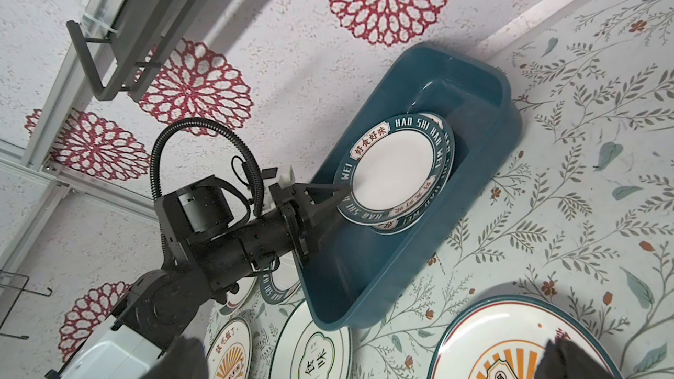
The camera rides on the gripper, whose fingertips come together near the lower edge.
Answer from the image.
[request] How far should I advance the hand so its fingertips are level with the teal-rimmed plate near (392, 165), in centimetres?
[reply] 41.3 cm more.
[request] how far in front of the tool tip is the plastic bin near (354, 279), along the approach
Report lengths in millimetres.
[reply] Estimated 319 mm.
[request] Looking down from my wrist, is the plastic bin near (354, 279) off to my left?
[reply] yes
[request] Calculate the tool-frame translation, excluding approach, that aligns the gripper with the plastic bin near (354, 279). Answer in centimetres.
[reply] The in-plane displacement from the gripper axis to the plastic bin near (354, 279) amounts to 3.3 cm left and 28.3 cm down.
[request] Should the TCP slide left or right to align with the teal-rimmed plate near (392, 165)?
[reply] Easy: right.
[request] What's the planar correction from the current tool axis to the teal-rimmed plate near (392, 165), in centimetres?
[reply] It's 2.4 cm right and 15.9 cm down in the gripper's frame.
